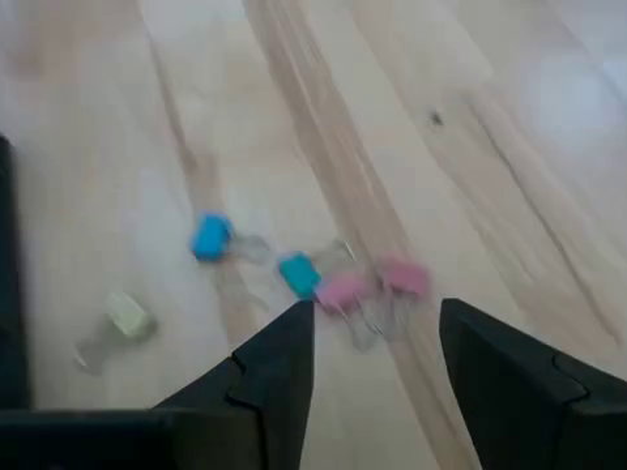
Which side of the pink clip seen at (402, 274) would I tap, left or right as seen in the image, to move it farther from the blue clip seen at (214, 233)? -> Left
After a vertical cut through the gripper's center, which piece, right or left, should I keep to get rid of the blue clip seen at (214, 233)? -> Right
